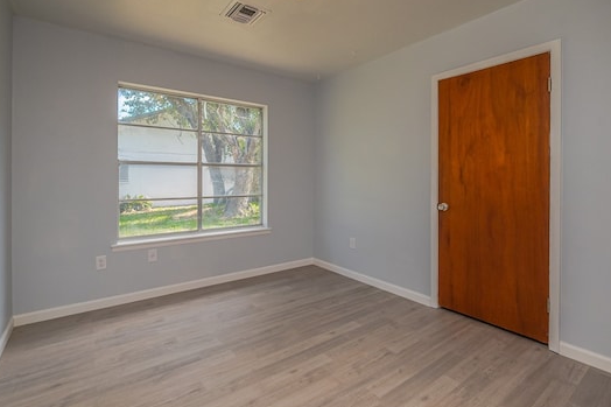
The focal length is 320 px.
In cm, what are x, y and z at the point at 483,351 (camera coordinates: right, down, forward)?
(125, 103, 226)

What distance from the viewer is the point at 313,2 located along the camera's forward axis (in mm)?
2381

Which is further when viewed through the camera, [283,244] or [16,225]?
[283,244]

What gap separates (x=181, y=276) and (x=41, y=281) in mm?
1156

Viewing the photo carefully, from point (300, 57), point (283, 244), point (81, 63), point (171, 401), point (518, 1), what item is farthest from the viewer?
point (283, 244)

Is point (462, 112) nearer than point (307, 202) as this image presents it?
Yes

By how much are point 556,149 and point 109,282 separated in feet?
12.7

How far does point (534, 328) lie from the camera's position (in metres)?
2.35

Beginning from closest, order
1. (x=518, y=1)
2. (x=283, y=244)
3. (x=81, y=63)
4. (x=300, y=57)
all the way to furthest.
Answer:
(x=518, y=1) → (x=81, y=63) → (x=300, y=57) → (x=283, y=244)

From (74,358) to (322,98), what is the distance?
145 inches

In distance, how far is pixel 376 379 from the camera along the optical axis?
1.96 metres

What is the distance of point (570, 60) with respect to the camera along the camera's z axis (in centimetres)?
210

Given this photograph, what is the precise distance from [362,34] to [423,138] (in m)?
1.11

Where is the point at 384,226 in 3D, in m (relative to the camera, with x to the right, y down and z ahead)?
(0.86, 0.25, 3.51)

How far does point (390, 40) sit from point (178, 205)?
108 inches

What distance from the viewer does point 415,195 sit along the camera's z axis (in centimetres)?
315

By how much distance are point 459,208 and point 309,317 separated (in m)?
1.61

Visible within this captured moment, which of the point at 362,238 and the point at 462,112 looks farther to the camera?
the point at 362,238

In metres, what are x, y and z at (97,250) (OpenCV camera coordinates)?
(-1.92, 0.43, 3.04)

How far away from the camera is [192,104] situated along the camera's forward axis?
3591mm

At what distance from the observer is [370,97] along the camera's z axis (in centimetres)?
360

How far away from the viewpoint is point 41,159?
2.76 meters

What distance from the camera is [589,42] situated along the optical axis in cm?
202
